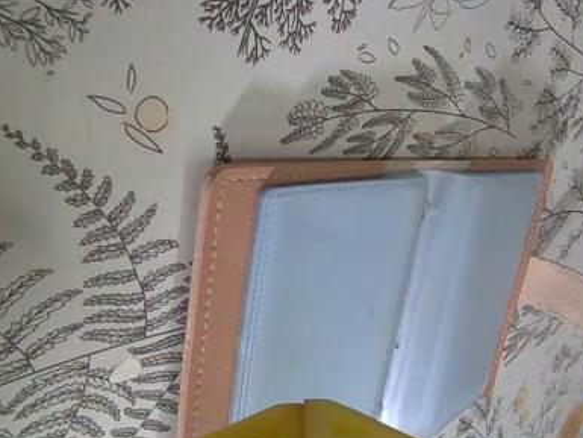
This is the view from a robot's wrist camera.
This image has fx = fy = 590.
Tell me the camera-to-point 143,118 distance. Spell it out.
Five inches
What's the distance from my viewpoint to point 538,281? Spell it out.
Ten inches
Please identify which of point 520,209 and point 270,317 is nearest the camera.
Point 270,317
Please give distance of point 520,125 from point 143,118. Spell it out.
Six inches
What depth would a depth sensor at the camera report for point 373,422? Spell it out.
Three inches
